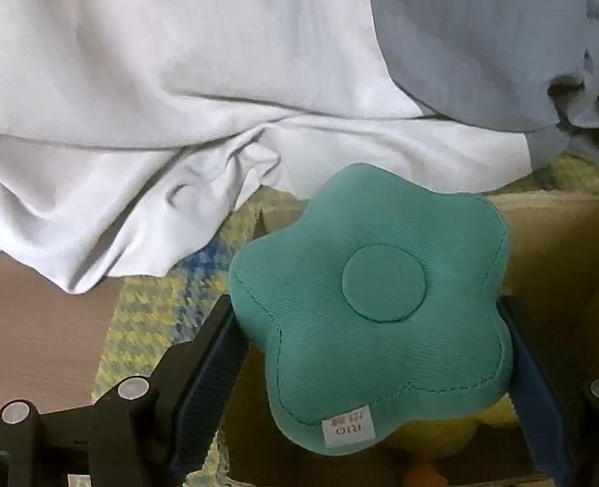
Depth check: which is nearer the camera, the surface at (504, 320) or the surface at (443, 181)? the surface at (504, 320)
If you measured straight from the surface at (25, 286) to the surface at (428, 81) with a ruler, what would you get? around 482 mm
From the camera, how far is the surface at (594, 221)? around 219 mm
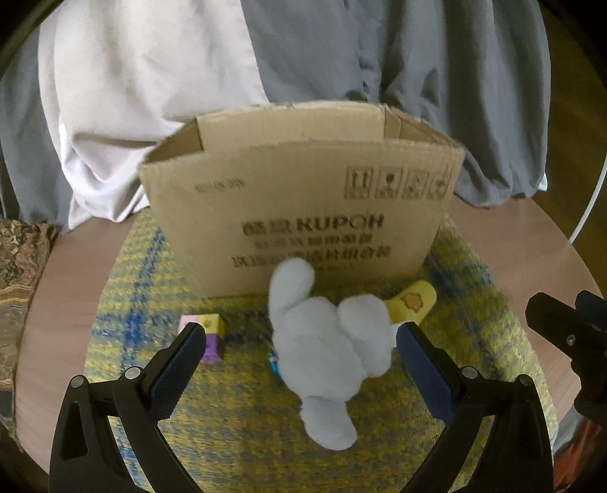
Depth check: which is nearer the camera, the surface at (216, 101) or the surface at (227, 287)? the surface at (227, 287)
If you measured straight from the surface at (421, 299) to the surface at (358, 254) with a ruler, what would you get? around 70 mm
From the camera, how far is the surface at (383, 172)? around 137 mm
